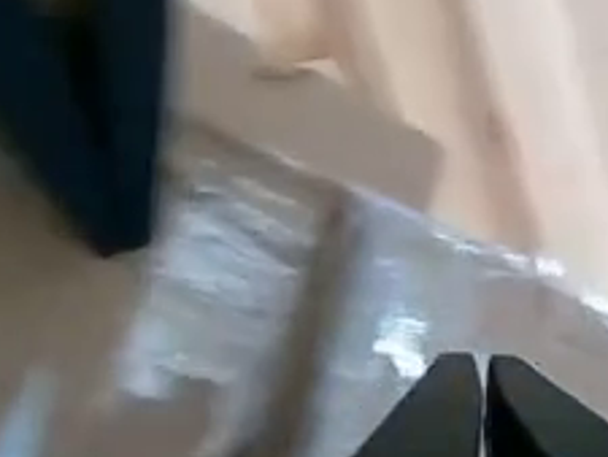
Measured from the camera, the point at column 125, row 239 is 14cm away.
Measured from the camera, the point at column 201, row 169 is 16cm away.
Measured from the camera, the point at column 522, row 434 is 8cm away.
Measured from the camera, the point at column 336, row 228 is 17cm away.
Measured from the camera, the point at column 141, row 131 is 13cm away.
